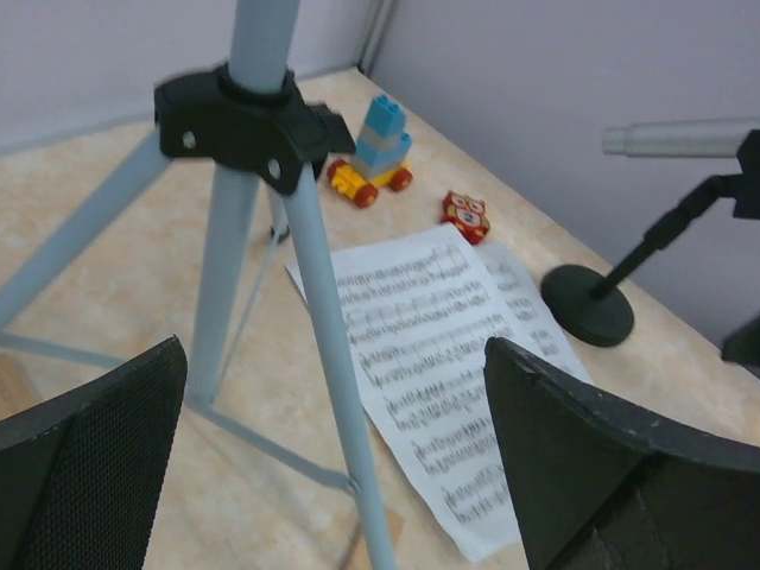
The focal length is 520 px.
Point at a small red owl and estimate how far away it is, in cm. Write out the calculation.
Pixel: (464, 210)
Edges: (444, 199), (487, 230)
Apparent size = sqrt((487 - 444)^2 + (230 - 199)^2) = 53 px
True size ≈ 6.3 cm
Depth = focal length * true size / apparent size = 520 * 6.3 / 53 = 61.8 cm
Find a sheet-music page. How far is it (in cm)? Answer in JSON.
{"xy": [425, 303], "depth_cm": 51.4}
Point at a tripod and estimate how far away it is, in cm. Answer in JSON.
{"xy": [236, 119], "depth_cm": 17.1}
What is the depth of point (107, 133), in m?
0.540
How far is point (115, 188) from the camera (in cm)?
18.7
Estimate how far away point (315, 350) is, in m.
0.442
